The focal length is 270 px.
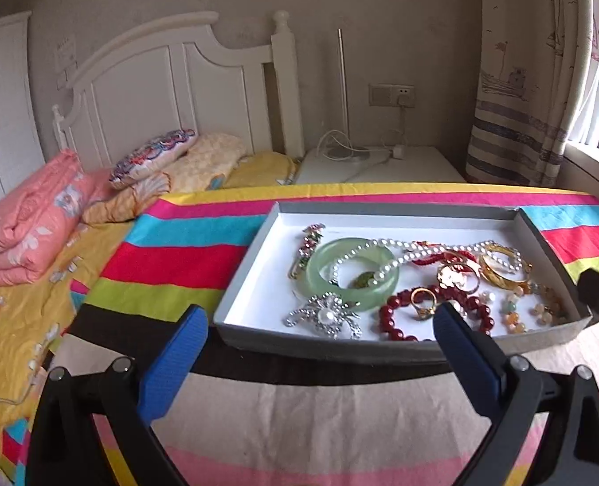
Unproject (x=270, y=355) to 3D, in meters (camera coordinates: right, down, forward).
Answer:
(-0.022, 0.081, 0.185)

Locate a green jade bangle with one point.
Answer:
(352, 273)

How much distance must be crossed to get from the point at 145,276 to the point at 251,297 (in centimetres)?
14.1

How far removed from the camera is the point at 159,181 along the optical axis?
29.23 inches

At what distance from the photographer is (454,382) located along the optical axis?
14.3cm

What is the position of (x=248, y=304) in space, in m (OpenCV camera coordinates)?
(-0.043, 0.052, 0.223)

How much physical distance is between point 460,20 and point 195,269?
114.2 centimetres

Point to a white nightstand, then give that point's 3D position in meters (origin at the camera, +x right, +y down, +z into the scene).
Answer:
[383, 164], at (0.266, -0.249, 0.814)

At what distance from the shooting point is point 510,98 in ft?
1.671

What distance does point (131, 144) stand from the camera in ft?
3.632

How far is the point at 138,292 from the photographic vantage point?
25.2 cm

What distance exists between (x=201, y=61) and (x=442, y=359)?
1.157m

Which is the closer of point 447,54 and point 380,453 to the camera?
point 380,453

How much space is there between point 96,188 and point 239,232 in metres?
0.992

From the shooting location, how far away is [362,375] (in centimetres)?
16.3

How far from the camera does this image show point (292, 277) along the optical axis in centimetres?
24.5

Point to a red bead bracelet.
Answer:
(387, 315)

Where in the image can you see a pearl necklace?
(410, 249)

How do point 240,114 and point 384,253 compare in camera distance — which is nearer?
point 384,253

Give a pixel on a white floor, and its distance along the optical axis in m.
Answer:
(250, 293), 0.231 m

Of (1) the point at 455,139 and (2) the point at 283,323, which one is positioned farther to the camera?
(1) the point at 455,139

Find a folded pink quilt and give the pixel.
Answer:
[24, 222]

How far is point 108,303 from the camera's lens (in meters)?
0.242
